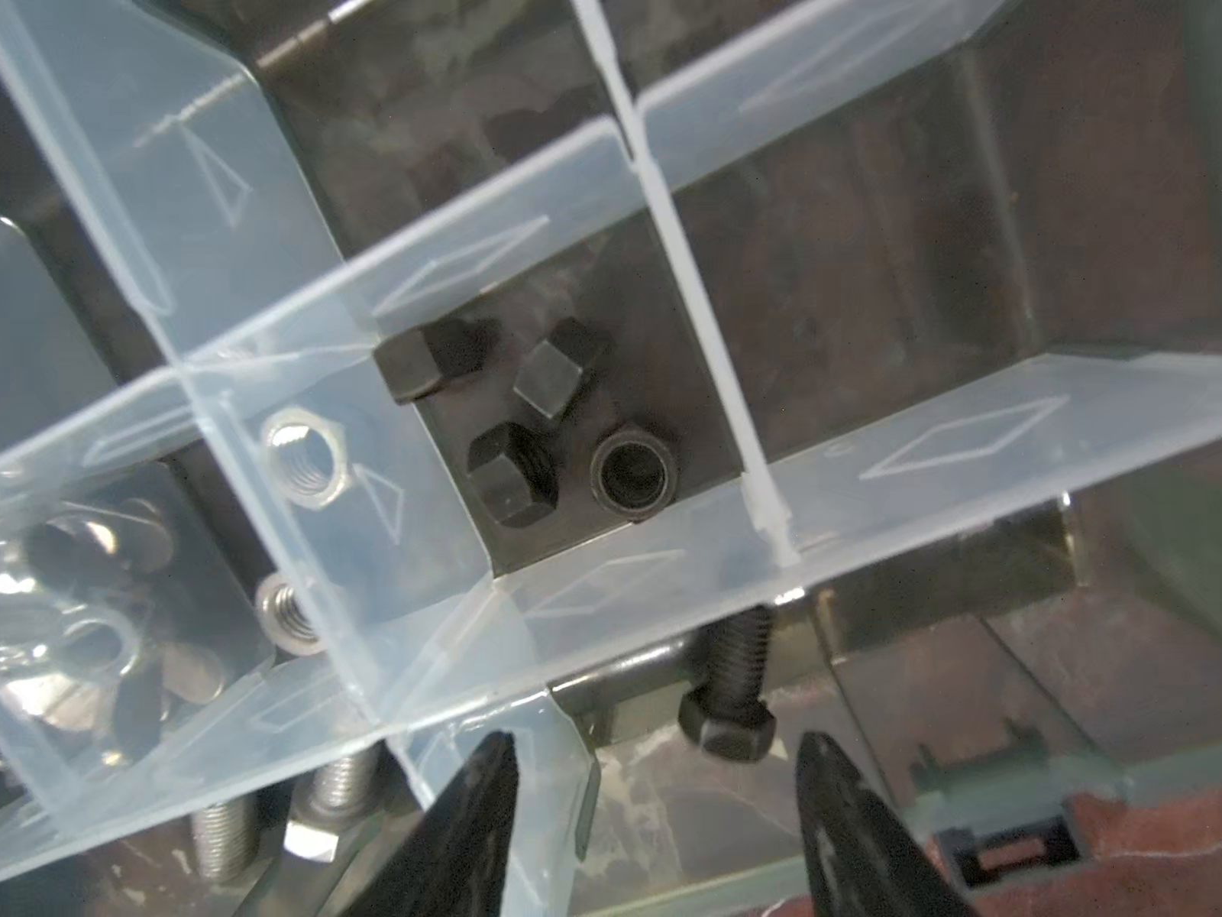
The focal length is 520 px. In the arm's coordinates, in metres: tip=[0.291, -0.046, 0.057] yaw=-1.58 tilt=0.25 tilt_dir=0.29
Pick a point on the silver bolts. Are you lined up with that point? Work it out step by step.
Silver bolts: pixel (333, 802)
Spot straight below the gripper: (671, 613)
Error right in the picture ≈ -0.092 m
Error up in the picture ≈ -0.048 m
Picture right, in the arm's axes = (cos(yaw), sin(yaw)) = (cos(-1.58), sin(-1.58)) = (-0.009, -1.000)
Picture up, in the arm's axes = (-sin(yaw), cos(yaw)) = (1.000, -0.009)
Move = error right × picture right + error up × picture up = -0.092 × (-0.009, -1.000) + (-0.048) × (1.000, -0.009) = (-0.047, 0.092) m
Goal = tip + move = (0.291, -0.046) + (-0.047, 0.092) = (0.244, 0.046) m
Length of the move = √((-0.047)² + 0.092²) = 0.103 m
Lined up (within 0.02 m)? 0.103 ≥ 0.02, so no
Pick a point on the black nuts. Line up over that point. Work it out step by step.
Black nuts: pixel (553, 378)
Spot straight below the gripper: (671, 613)
Error right in the picture ≈ -0.024 m
Error up in the picture ≈ 0.063 m
Picture right, in the arm's axes = (cos(yaw), sin(yaw)) = (cos(-1.58), sin(-1.58)) = (-0.009, -1.000)
Picture up, in the arm's axes = (-sin(yaw), cos(yaw)) = (1.000, -0.009)
Move = error right × picture right + error up × picture up = -0.024 × (-0.009, -1.000) + 0.063 × (1.000, -0.009) = (0.063, 0.023) m
Goal = tip + move = (0.291, -0.046) + (0.063, 0.023) = (0.354, -0.023) m
Length of the move = √(0.063² + 0.023²) = 0.067 m
Lined up already (within 0.02 m)? 0.067 ≥ 0.02, so no
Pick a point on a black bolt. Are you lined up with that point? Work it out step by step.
Black bolt: pixel (725, 691)
Spot straight below the gripper: (671, 613)
Error right in the picture ≈ 0.015 m
Error up in the picture ≈ -0.008 m
Picture right, in the arm's axes = (cos(yaw), sin(yaw)) = (cos(-1.58), sin(-1.58)) = (-0.009, -1.000)
Picture up, in the arm's axes = (-sin(yaw), cos(yaw)) = (1.000, -0.009)
Move = error right × picture right + error up × picture up = 0.015 × (-0.009, -1.000) + (-0.008) × (1.000, -0.009) = (-0.008, -0.015) m
Goal = tip + move = (0.291, -0.046) + (-0.008, -0.015) = (0.283, -0.061) m
Length of the move = √((-0.008)² + (-0.015)²) = 0.017 m
Lined up (within 0.02 m)? 0.017 < 0.02, so yes
